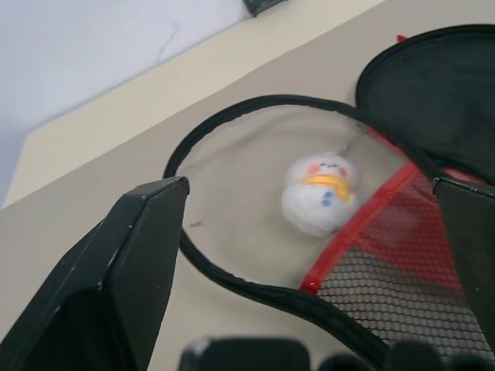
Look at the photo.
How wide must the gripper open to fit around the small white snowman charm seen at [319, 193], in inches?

2.1

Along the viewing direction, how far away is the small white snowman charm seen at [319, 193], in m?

0.254

